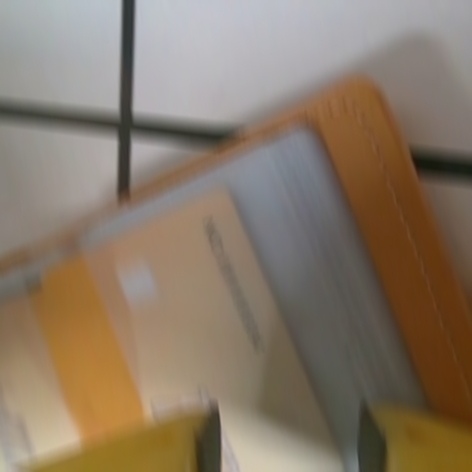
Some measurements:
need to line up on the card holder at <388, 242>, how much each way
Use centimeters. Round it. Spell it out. Right two centimetres and up three centimetres.
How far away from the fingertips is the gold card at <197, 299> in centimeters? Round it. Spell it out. Three centimetres.
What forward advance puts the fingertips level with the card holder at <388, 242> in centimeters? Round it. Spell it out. One centimetre.
